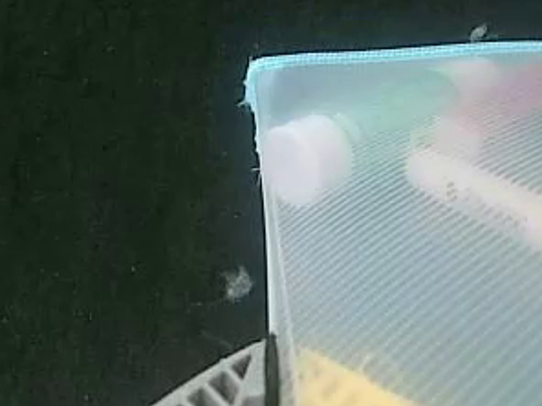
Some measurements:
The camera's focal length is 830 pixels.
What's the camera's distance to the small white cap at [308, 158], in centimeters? 24 cm.
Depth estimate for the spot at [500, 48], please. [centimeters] 25 cm.
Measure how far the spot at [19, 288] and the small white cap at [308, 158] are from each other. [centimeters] 9 cm.
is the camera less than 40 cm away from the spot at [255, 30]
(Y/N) Y.
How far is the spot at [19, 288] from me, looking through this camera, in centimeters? 26 cm.
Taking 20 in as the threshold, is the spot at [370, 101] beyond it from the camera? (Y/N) N.
